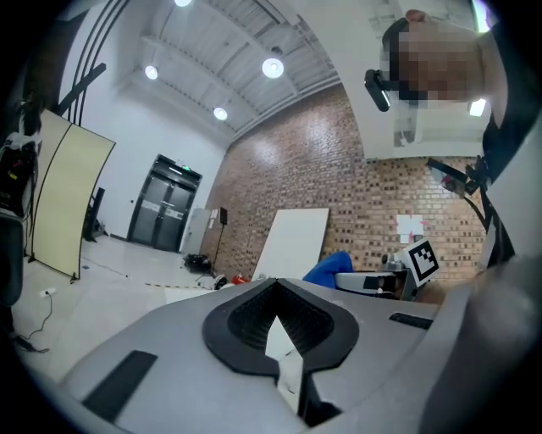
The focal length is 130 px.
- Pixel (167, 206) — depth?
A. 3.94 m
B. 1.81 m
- A
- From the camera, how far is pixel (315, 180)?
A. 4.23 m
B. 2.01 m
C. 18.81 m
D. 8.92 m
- B
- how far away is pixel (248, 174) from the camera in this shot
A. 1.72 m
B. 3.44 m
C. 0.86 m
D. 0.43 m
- B
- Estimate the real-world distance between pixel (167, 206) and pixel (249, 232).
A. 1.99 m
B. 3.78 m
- B
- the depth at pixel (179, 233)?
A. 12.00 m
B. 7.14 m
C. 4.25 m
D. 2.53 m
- C
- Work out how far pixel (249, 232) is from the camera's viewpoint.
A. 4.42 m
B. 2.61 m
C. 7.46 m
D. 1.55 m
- B
